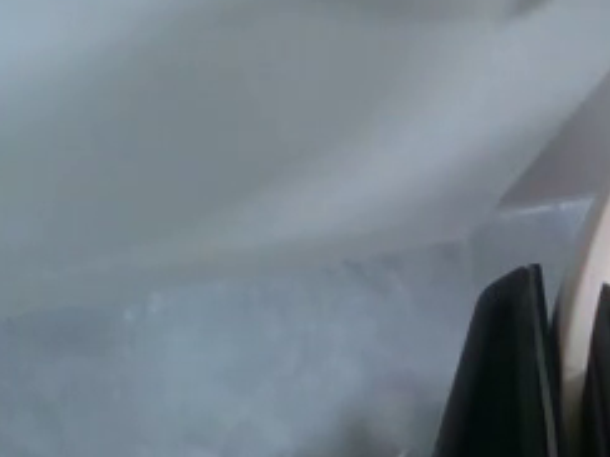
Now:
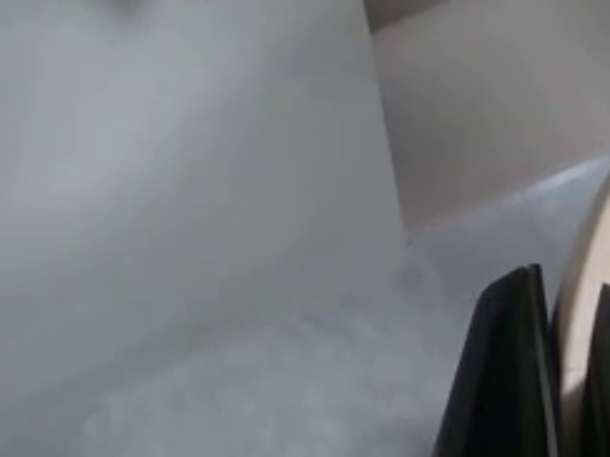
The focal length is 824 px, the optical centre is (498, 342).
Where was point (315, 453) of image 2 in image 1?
[326, 385]
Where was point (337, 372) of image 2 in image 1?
[362, 319]
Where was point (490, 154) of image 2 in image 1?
[549, 163]
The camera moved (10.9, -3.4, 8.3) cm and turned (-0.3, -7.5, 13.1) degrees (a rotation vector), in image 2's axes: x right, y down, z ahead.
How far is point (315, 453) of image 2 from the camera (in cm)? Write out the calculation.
Same point in image 1: (326, 385)
Lens distortion: small
With the camera's turn undone = (326, 385) rotated by (0.3, 7.5, -13.1) degrees = (449, 405)
Shift in x = 449 - 315 = 134 px
Pixels from centre = 449 - 498 = -49 px
Depth = (focal length × move right - pixels from centre × move ahead) / shift = (824 × 10.9 - (-49) × 8.3) / 134 = (8981.6 - (-406.7)) / 134 = 9388.3 / 134 = 70.1 cm
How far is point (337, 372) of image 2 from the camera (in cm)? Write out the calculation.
Same point in image 1: (362, 319)
Lens distortion: small
With the camera's turn undone = (362, 319) rotated by (0.3, 7.5, -13.1) degrees = (468, 334)
Shift in x = 468 - 337 = 131 px
Pixels from centre = 468 - 498 = -30 px
Depth = (focal length × move right - pixels from centre × move ahead) / shift = (824 × 10.9 - (-30) × 8.3) / 131 = (8981.6 - (-249)) / 131 = 9230.6 / 131 = 70.5 cm
